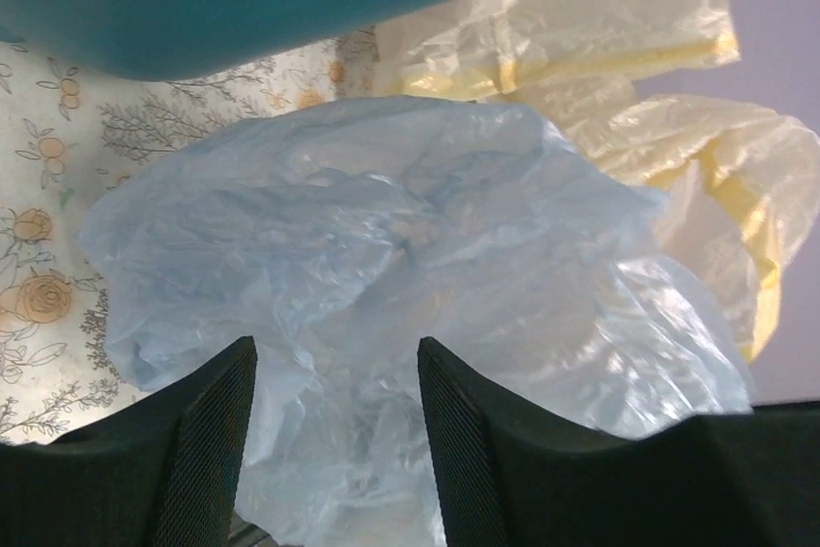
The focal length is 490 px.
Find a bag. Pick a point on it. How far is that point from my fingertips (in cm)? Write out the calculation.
Where the fingertips would meet: at (337, 340), depth ≈ 14.9 cm
Bag: at (468, 50), depth ≈ 40.4 cm
Forward = object depth - fingertip depth = 40.4 - 14.9 = 25.5 cm
Right of the fingertips ≈ 10.5 cm
Down from the fingertips ≈ -20.8 cm
Distance = sqrt(forward^2 + right^2 + down^2) = sqrt(25.5^2 + 10.5^2 + (-20.8)^2) = 34.5 cm
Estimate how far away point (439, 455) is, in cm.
11.6
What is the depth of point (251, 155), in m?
0.191
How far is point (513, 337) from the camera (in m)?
0.167
